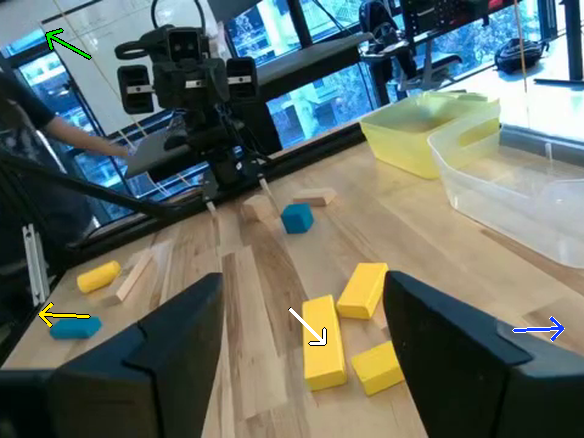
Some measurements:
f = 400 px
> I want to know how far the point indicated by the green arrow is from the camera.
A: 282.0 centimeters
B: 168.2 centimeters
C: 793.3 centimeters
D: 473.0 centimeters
A: 282.0 centimeters
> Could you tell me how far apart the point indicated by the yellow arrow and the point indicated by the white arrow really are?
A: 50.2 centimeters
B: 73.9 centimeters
A: 50.2 centimeters
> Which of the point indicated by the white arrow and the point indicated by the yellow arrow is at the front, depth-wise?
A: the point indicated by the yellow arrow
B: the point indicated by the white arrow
B: the point indicated by the white arrow
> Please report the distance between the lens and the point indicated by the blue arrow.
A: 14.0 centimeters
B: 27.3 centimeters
B: 27.3 centimeters
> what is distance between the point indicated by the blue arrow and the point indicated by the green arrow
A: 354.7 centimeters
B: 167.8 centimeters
A: 354.7 centimeters
